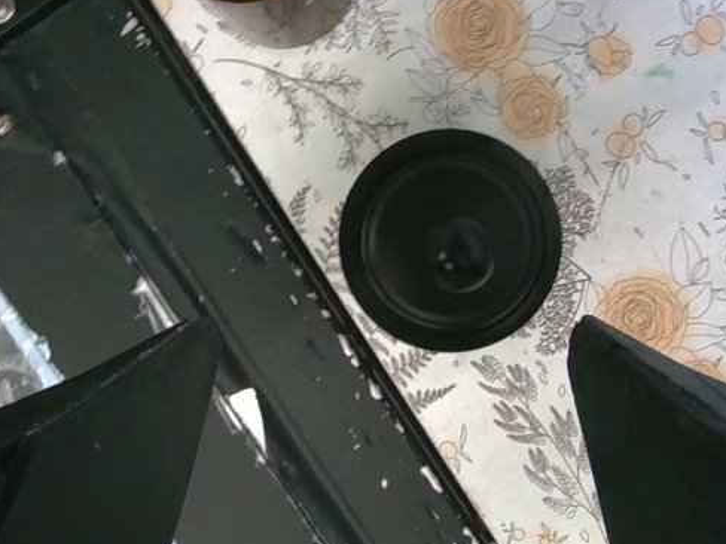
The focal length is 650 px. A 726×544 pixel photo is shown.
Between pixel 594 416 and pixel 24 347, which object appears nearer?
pixel 594 416

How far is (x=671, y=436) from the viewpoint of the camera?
9.2cm

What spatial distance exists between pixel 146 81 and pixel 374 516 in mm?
221

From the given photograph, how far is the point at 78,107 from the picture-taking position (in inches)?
11.24

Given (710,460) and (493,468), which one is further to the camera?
(493,468)

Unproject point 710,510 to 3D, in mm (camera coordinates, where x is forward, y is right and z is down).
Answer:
(81, 45, 31)

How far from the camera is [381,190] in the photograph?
0.173m

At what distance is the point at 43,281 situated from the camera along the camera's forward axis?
11.58 inches

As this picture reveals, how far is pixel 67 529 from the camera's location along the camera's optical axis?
88 mm

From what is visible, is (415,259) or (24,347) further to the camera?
(24,347)

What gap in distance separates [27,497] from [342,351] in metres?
0.215

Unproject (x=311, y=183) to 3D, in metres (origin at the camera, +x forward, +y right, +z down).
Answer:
(0.284, -0.022, -0.039)

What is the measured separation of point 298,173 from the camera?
0.931ft

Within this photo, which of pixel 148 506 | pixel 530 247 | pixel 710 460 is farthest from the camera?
pixel 530 247

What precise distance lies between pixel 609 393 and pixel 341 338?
181 millimetres

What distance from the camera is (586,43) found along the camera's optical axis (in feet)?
0.878

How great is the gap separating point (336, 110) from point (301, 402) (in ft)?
0.431

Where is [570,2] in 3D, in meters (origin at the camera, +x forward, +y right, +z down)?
(0.266, 0.089, -0.115)

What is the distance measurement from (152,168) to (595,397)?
0.223 metres

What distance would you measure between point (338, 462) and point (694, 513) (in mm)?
226

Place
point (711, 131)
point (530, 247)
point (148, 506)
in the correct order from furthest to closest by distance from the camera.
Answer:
point (711, 131), point (530, 247), point (148, 506)

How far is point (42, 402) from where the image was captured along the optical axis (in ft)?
0.323

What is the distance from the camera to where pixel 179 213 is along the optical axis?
0.948 feet
